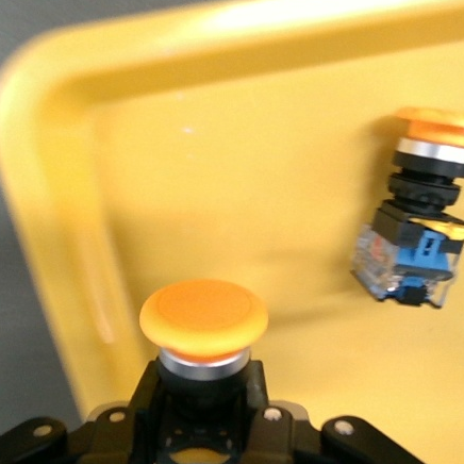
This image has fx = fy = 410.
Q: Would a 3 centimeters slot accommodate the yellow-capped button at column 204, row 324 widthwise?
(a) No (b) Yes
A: a
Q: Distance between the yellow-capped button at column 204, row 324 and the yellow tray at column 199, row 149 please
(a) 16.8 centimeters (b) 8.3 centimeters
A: b
